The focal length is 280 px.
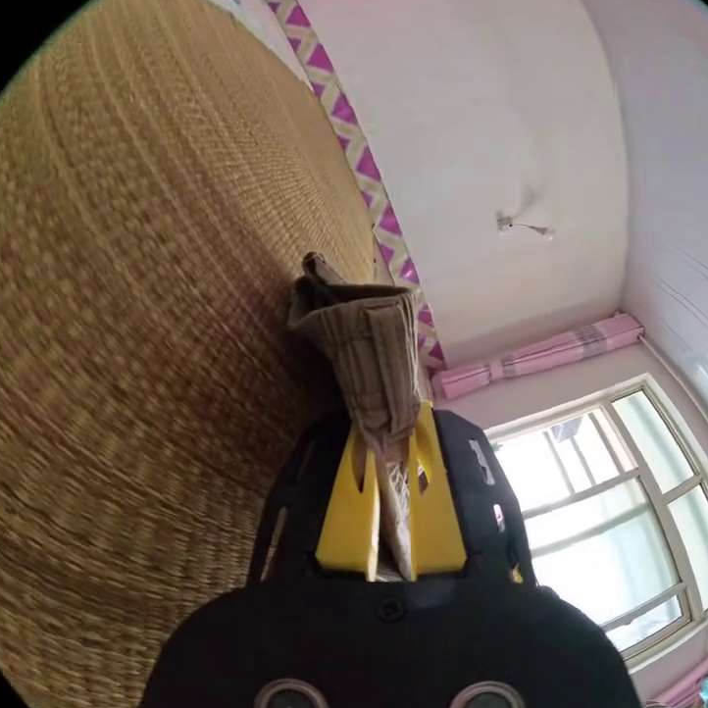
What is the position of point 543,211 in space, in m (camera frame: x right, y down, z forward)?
(1.751, -1.480, 2.116)

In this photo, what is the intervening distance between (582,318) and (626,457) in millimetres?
1872

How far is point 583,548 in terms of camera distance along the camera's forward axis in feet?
5.034

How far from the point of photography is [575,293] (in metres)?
2.631

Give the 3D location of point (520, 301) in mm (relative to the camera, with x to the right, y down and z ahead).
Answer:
(1884, -670, 2818)

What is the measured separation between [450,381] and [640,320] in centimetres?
273.3

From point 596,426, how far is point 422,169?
10.578 ft

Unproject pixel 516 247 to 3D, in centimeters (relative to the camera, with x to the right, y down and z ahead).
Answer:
(158.8, -114.7, 241.9)

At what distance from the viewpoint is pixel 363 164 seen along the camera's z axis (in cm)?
204.7

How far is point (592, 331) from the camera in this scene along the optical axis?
259.8 cm

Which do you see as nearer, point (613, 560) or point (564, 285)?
point (613, 560)

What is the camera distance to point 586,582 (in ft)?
4.237

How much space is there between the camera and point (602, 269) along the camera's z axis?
234.8 cm

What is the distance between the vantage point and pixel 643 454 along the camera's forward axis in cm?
170.7

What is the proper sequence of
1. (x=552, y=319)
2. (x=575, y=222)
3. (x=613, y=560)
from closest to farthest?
(x=613, y=560) → (x=575, y=222) → (x=552, y=319)

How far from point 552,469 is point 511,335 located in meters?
1.713

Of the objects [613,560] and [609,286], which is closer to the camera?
[613,560]

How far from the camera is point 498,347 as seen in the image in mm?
3268

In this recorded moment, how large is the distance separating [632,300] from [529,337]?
5.122ft

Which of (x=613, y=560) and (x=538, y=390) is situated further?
(x=538, y=390)

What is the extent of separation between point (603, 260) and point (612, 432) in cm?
201.9

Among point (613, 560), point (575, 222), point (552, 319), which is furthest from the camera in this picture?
point (552, 319)

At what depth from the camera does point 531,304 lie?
2.820 meters
